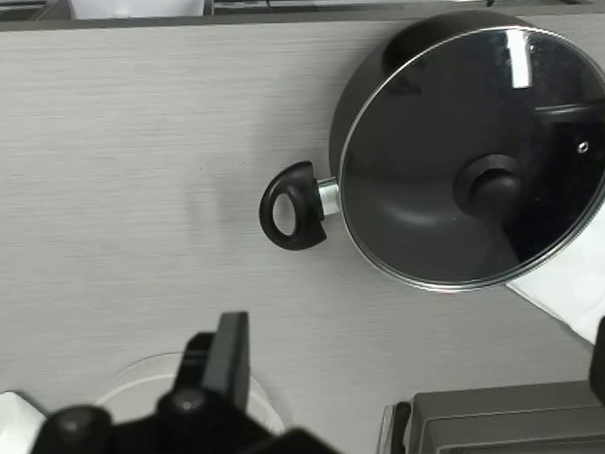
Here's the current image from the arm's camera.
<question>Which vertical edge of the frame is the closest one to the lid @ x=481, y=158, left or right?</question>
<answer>right</answer>
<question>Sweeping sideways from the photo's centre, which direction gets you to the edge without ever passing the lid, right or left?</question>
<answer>left</answer>
